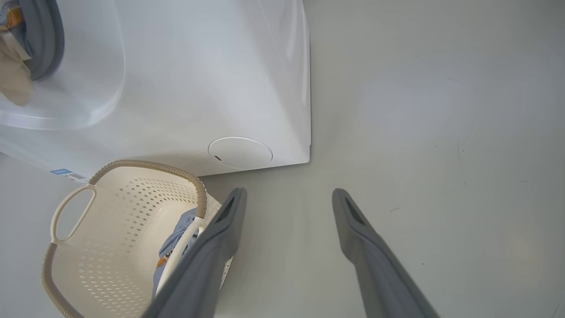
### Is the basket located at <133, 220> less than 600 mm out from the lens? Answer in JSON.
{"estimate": true}

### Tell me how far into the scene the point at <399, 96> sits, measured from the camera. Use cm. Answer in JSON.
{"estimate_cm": 40.5}

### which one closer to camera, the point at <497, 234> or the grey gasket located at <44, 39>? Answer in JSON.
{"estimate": "grey gasket located at <44, 39>"}

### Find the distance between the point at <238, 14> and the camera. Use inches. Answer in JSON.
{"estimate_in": 6.4}

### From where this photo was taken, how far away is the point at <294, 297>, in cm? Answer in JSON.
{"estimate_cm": 29.9}

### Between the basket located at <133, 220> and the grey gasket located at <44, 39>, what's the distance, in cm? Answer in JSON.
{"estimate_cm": 35.6}

